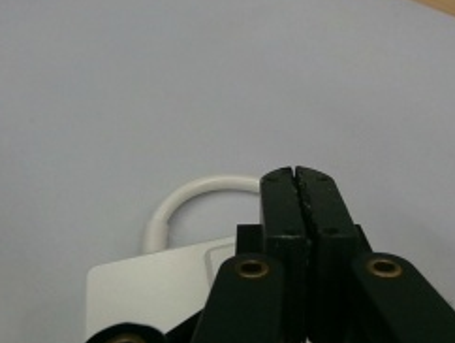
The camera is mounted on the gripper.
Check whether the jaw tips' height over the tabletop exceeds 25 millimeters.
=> yes
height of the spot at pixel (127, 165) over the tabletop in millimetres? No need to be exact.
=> 0
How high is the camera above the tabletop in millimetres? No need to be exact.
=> 157
